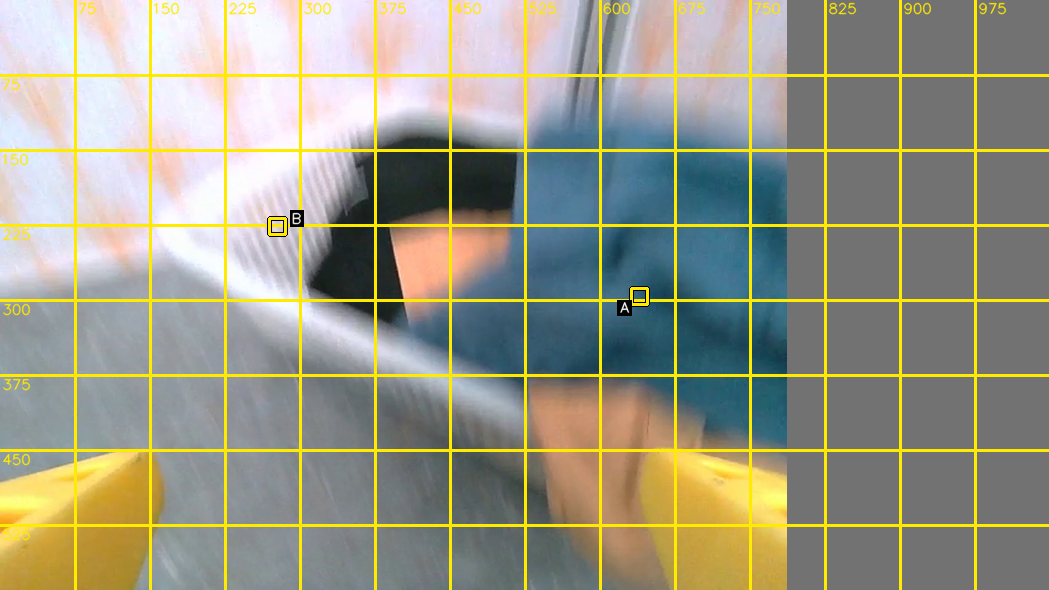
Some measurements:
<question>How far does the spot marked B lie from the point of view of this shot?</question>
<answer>Approx. 37.5 cm</answer>
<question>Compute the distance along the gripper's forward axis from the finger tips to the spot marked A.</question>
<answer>Approx. 9.2 cm</answer>
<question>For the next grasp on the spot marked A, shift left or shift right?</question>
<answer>Right</answer>
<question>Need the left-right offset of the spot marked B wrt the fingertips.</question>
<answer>Left 9.5 cm</answer>
